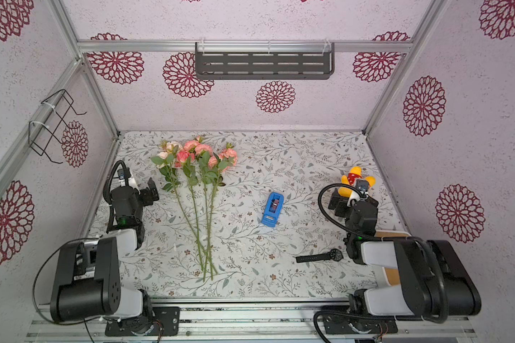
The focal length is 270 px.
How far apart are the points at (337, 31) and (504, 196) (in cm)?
67.3
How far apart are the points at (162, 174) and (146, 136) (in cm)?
28.4
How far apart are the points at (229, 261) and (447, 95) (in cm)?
86.9
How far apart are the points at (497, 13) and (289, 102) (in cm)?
66.2
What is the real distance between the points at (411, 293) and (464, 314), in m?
0.076
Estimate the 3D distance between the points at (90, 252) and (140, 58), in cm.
74.8
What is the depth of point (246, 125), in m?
1.264
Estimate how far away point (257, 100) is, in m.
1.165
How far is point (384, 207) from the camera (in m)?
0.995
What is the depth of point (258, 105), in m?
1.186
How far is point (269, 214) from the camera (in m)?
0.943
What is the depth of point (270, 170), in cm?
109.7
